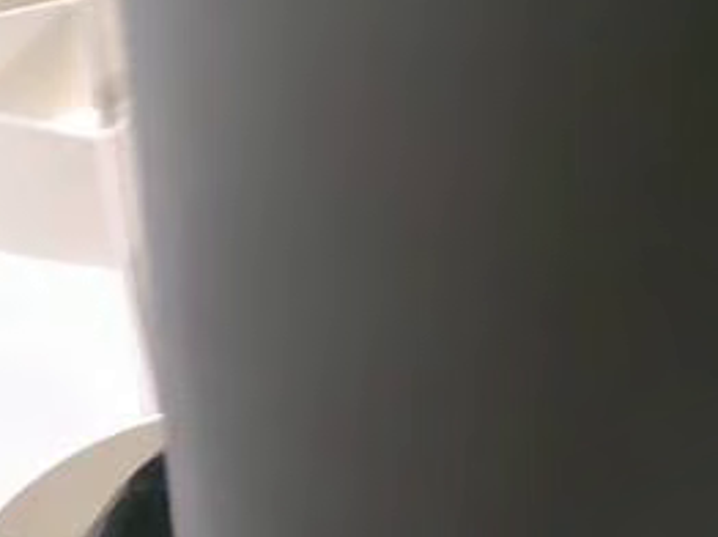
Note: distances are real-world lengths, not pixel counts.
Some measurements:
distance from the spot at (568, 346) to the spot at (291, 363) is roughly 1.4 centimetres
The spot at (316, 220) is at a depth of 5.2 centimetres.
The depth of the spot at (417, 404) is 5.3 centimetres.
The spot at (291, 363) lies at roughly 5.6 centimetres from the camera.
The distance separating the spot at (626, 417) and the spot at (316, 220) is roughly 1.7 centimetres.
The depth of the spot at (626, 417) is 5.1 centimetres.
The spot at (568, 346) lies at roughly 5.0 centimetres from the camera.
